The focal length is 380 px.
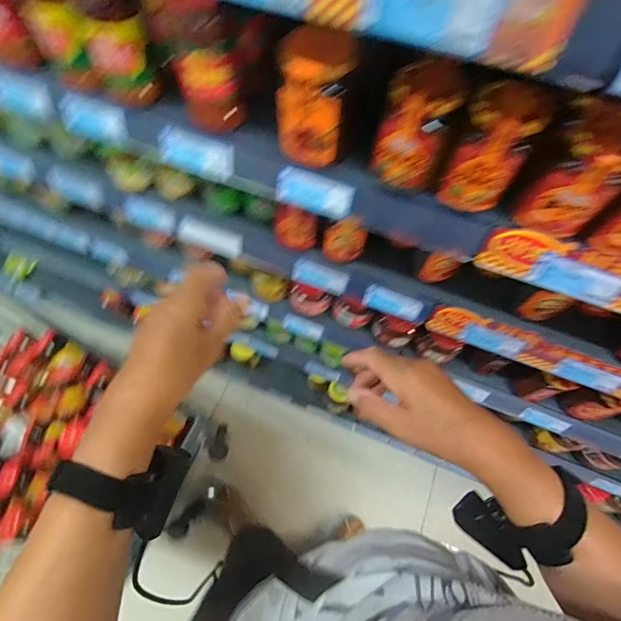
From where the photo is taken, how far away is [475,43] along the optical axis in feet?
0.804

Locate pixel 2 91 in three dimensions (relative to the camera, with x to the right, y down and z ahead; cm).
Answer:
(-40.1, -28.4, 49.7)

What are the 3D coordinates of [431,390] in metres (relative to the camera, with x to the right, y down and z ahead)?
(0.104, 0.069, 0.330)

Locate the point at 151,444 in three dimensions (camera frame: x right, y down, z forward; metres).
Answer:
(-0.121, 0.102, 0.291)

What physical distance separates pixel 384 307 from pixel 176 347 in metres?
0.357

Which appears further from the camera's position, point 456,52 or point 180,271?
point 180,271

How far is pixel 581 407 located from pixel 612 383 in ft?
0.562

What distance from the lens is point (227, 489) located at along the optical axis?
1.240 m

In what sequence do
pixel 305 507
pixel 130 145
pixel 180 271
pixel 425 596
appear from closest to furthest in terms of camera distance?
1. pixel 425 596
2. pixel 130 145
3. pixel 180 271
4. pixel 305 507

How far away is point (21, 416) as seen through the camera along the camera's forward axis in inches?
34.22

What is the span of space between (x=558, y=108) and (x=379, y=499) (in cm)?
125.6

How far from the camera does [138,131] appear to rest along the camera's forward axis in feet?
1.568

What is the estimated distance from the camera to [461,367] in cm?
75.3

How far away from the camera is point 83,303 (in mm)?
1397

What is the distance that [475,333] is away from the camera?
0.558m

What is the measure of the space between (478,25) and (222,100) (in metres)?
0.260

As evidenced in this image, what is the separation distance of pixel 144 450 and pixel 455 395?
256mm

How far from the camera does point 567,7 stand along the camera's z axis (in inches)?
8.75

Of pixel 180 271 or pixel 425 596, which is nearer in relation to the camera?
pixel 425 596

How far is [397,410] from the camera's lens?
1.120 ft

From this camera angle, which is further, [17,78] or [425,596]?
[17,78]

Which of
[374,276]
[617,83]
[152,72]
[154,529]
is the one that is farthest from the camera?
[374,276]

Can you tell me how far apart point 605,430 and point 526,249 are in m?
0.529
